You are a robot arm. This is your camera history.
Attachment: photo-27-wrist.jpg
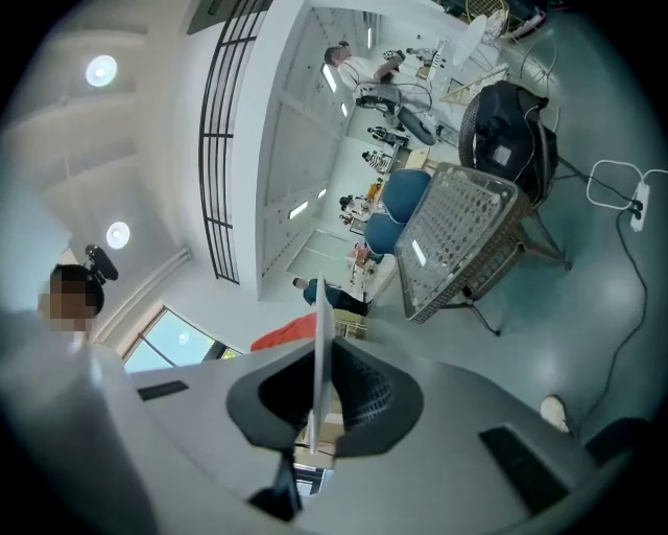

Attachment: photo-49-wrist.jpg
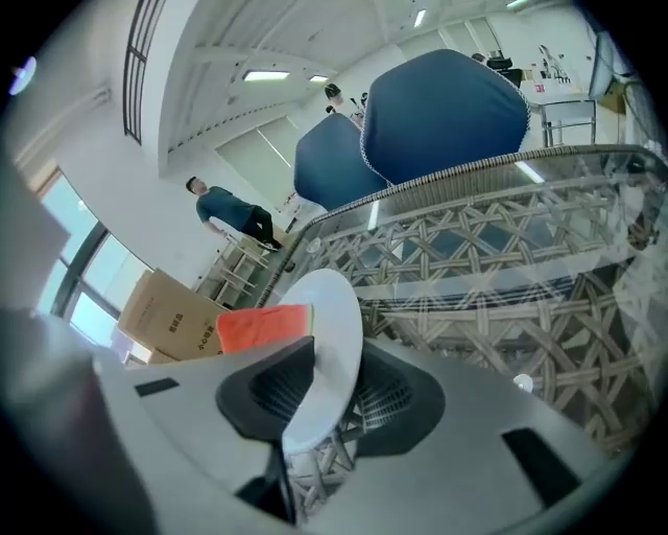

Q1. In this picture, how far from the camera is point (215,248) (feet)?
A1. 8.0

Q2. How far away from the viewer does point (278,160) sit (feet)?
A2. 12.4

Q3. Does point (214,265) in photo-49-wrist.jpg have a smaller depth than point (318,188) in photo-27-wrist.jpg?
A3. yes

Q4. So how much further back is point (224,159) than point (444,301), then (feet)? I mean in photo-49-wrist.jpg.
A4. 8.4

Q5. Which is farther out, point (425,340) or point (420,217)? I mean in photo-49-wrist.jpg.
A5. point (420,217)

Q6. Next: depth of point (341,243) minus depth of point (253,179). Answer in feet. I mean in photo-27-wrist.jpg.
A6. 16.3

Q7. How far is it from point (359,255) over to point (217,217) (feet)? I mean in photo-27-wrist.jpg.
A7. 12.7

